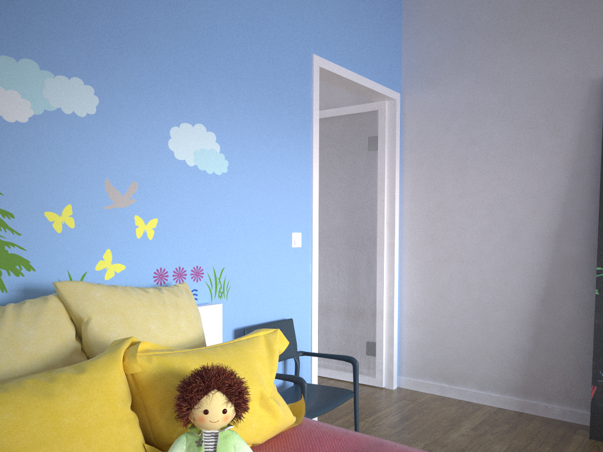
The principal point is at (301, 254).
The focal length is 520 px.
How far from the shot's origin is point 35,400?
45.6 inches

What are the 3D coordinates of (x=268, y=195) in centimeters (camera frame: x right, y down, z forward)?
(-17, -31, 267)

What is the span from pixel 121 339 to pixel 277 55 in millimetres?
1798

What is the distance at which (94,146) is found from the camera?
6.27 ft

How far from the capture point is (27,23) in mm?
1714

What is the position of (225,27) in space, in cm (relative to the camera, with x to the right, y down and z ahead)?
(-35, -105, 240)

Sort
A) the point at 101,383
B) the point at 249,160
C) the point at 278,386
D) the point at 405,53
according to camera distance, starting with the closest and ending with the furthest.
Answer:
1. the point at 101,383
2. the point at 249,160
3. the point at 278,386
4. the point at 405,53

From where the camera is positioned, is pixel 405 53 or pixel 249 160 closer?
pixel 249 160

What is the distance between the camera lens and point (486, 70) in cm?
338

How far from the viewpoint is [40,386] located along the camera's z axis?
1.21 metres

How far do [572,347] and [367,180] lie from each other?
1.73 m

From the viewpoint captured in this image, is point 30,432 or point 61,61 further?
point 61,61

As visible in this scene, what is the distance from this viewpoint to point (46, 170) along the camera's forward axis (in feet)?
5.83

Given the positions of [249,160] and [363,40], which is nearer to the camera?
[249,160]

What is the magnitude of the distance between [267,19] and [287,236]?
1.10 metres

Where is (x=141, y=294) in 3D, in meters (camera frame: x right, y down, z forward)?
(-0.54, 0.14, 1.77)

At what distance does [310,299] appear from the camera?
2968 millimetres

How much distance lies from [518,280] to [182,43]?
2411 millimetres

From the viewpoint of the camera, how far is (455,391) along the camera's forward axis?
3562 mm

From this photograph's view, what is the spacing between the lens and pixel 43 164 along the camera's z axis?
5.80 ft

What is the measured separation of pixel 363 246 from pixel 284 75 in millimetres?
1523

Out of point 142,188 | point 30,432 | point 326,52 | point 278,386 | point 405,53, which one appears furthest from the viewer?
point 405,53

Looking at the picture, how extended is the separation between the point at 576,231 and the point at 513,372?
0.97 m
